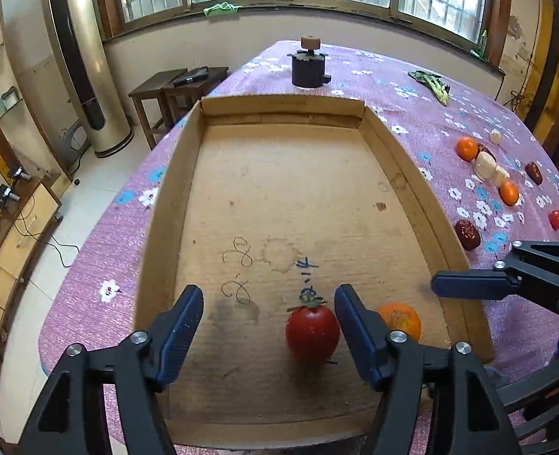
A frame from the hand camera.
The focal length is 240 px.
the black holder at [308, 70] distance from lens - 13 in
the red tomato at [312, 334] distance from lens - 4 in
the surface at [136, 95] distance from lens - 44 in
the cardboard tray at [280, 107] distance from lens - 10 in
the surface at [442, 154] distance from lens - 10 in
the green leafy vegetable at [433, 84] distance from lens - 16 in
